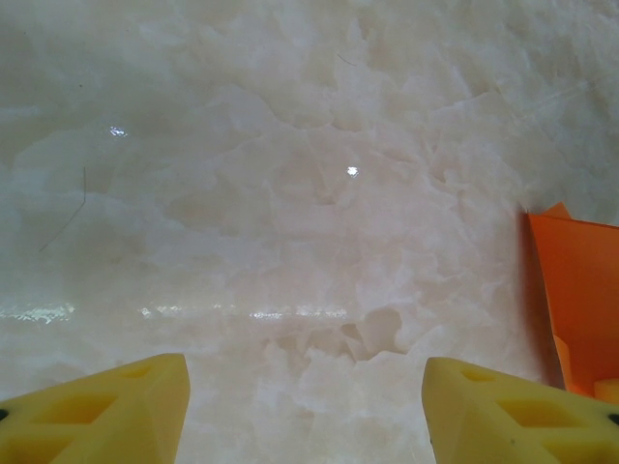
- How far is point (482, 167) from me, looking through this camera? (Unit: centimeters)
- 26.4 centimeters
- Compare the depth of point (478, 149) and point (555, 161). Which is farther?
- point (555, 161)
- What depth would a depth sensor at the camera report for point (353, 20)? (Unit: centimeters)
- 22.8 centimeters
- What depth does the camera see point (330, 269) at? (Unit: centimeters)
- 20.1 centimeters
- Please tell me the depth of point (295, 347) as seen from the camera. (Unit: centimeters)
- 18.8 centimeters
- Roughly how far is point (482, 167) from point (185, 45) in the actual scene? (Unit: centimeters)
- 20.4 centimeters
- Give me the depth of point (185, 45). (Unit: centimeters)
- 18.0 centimeters
